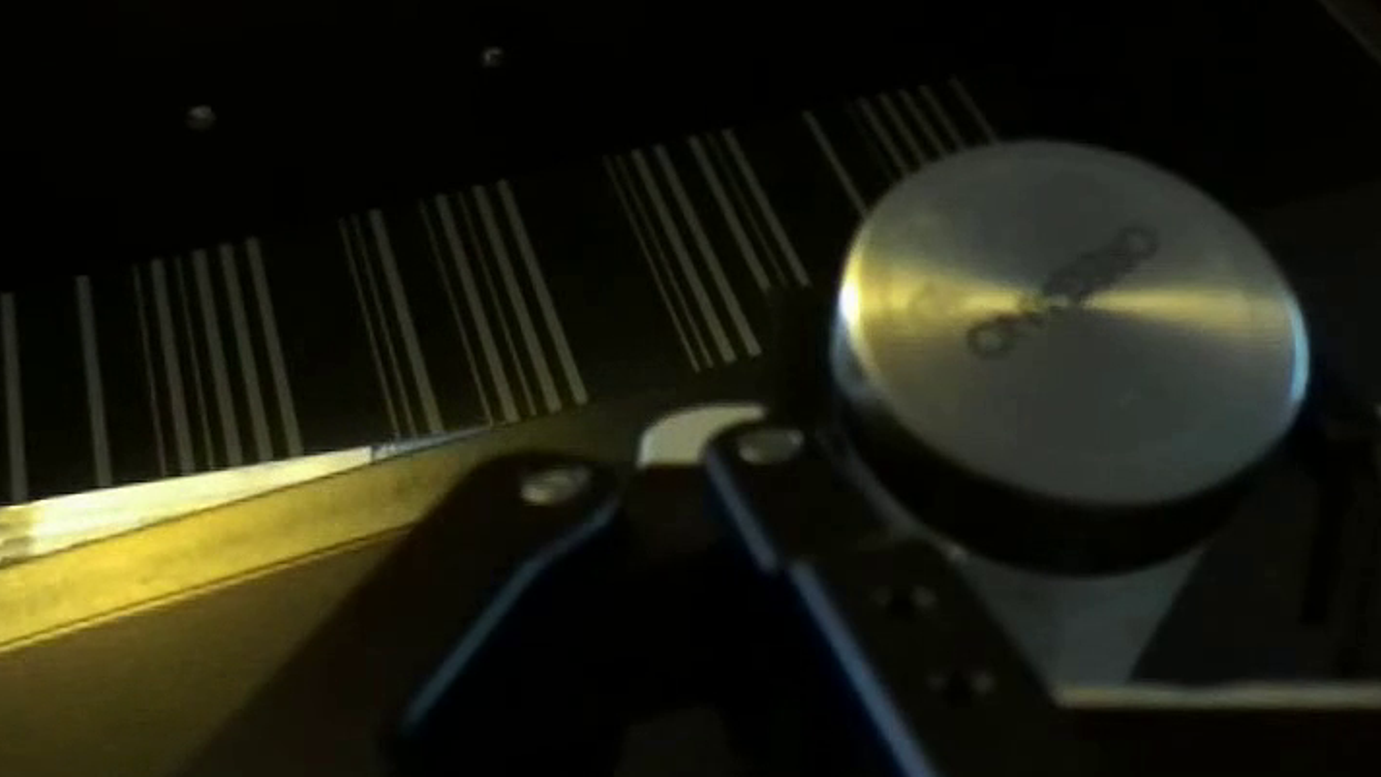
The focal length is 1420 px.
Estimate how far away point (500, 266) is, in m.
0.50
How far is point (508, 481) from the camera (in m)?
0.12
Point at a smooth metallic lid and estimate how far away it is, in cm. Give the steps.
Pixel: (1070, 328)
Edge pixels: (839, 298), (1306, 353)
Apparent span = sqrt((1306 - 839)**2 + (353 - 298)**2) = 470 px
Actual span ~ 4.3 cm
Distance from the camera = focal length * actual span / apparent span = 1420 * 4.3 / 470 = 13.0 cm
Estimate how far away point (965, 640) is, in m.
0.09
